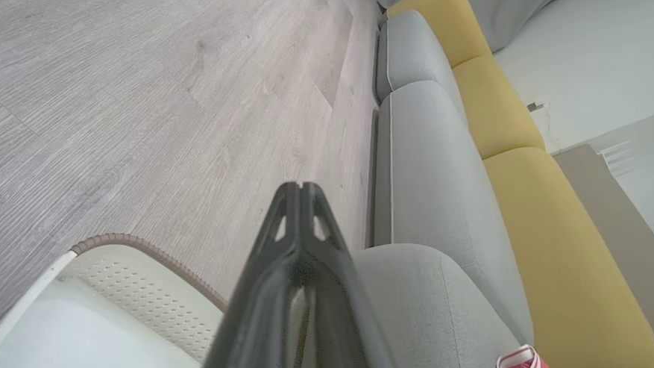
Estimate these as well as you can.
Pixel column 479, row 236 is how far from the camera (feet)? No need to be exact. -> Roughly 3 ft.
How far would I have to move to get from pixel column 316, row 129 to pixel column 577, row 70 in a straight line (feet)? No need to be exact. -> Roughly 7 ft.
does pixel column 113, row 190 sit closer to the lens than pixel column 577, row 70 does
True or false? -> True.
